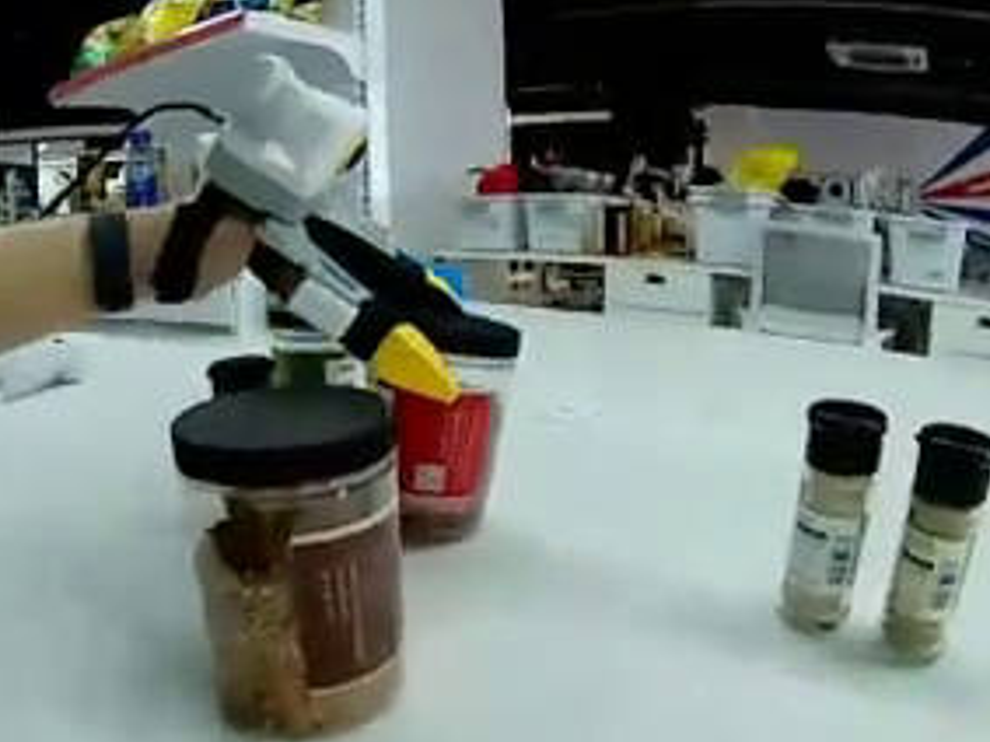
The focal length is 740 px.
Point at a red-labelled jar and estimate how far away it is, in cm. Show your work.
Pixel: (442, 442)
Opposite edges: (421, 543), (467, 317)
Span in the image = √((467 − 421)² + (543 − 317)²) = 231 px
Real span ≈ 13.6 cm
Distance from the camera = focal length × real span / span in the image = 740 × 13.6 / 231 = 43.6 cm
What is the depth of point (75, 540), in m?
0.452
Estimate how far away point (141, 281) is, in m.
0.385
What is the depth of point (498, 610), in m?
0.364
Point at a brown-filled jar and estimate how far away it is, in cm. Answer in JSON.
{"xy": [295, 463], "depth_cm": 23.9}
